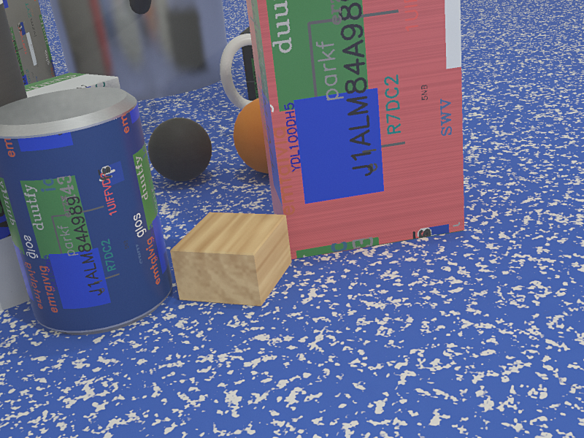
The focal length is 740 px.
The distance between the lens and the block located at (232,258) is 370 mm.
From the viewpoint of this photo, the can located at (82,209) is 341 mm away.
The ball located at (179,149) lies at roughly 535 mm from the camera.
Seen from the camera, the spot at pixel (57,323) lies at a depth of 366 mm.
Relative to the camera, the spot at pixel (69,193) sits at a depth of 336 mm.
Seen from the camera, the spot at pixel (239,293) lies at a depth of 377 mm.
